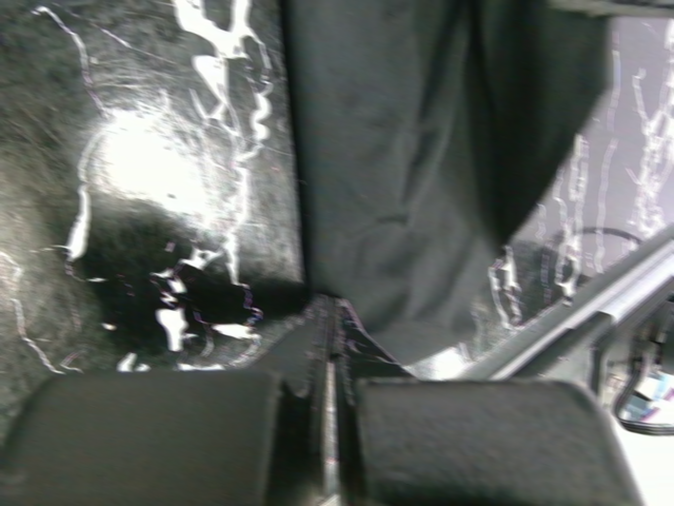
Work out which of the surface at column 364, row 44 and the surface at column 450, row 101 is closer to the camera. the surface at column 364, row 44
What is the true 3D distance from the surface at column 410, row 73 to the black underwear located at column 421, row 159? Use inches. 1.2 inches
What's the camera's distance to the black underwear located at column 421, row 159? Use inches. 6.2 inches
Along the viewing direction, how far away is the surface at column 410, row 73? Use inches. 5.9 inches
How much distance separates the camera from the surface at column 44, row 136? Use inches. 3.9 inches
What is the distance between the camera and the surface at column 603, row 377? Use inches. 11.6 inches
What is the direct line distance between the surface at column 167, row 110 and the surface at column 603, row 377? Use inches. 12.9 inches
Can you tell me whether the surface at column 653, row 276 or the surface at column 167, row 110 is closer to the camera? the surface at column 167, row 110
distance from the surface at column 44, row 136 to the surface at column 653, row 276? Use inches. 16.8 inches
